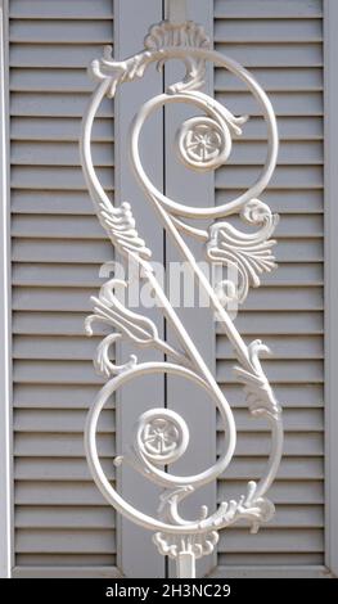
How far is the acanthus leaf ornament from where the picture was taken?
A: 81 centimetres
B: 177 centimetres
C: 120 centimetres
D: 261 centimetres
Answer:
D
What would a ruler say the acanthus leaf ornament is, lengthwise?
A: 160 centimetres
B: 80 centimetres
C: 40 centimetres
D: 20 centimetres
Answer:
B
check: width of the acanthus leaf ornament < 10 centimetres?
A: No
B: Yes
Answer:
A
